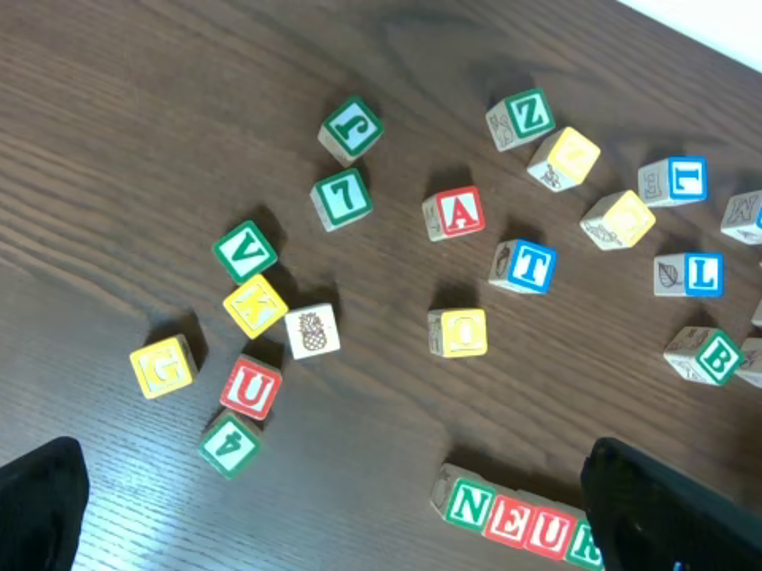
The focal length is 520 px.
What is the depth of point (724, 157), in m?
0.40
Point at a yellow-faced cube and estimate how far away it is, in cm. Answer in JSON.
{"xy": [254, 303], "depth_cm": 32.0}
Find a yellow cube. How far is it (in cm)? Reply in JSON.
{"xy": [162, 362], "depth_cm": 31.2}
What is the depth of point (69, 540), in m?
0.09
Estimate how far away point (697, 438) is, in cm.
39.2
